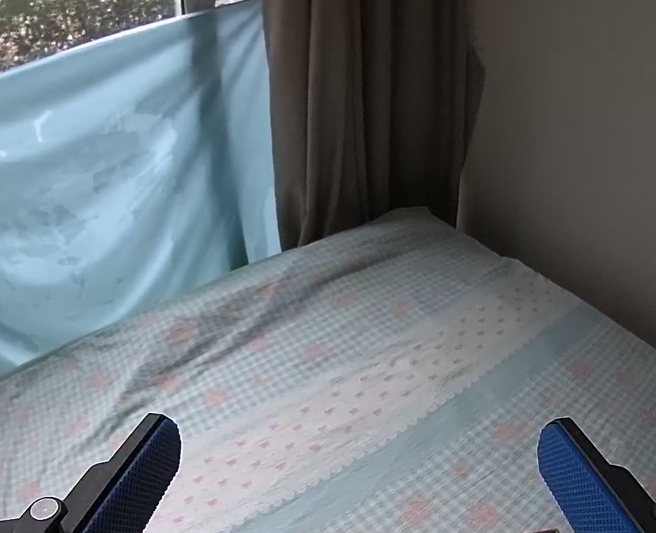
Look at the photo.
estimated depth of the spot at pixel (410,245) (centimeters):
103.5
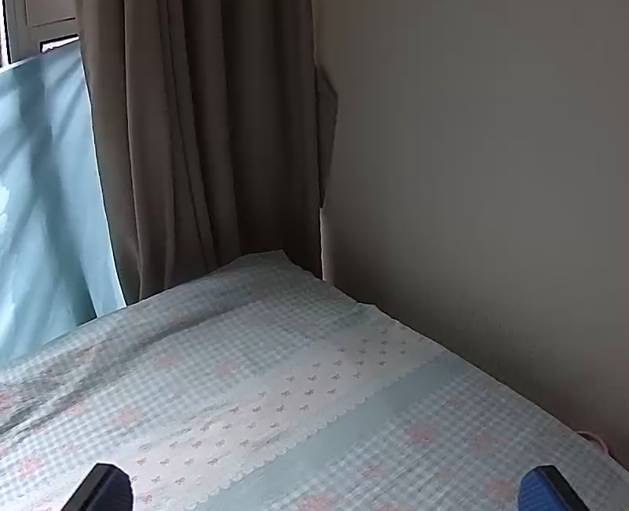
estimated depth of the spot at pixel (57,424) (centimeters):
73.7
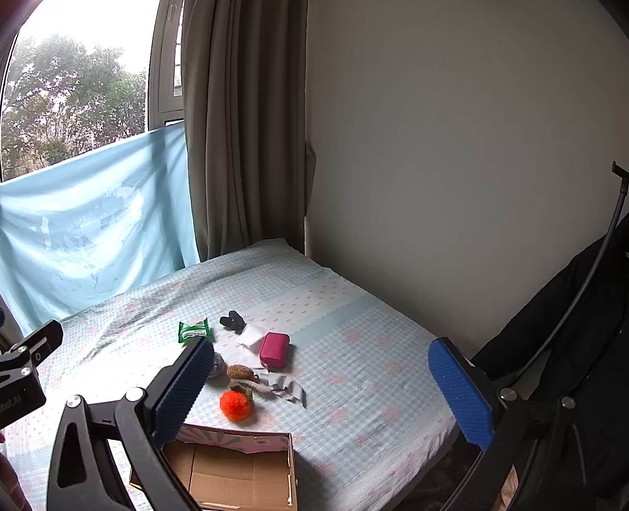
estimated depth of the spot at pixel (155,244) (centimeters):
103.6
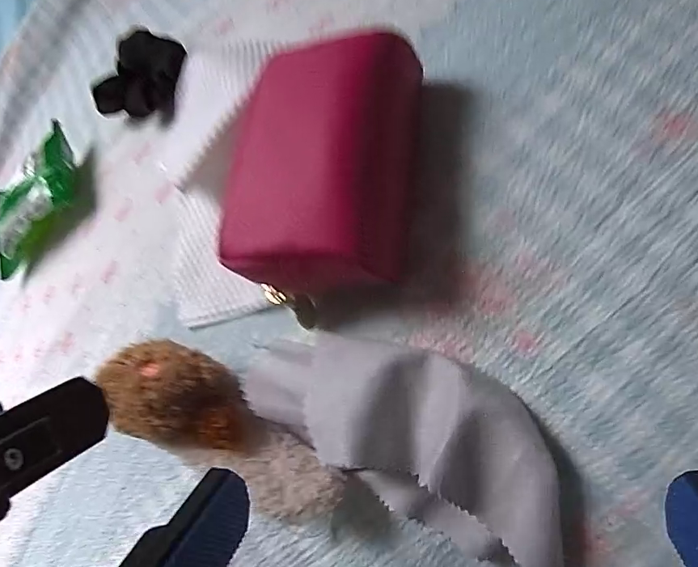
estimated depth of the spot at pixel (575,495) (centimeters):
13.7
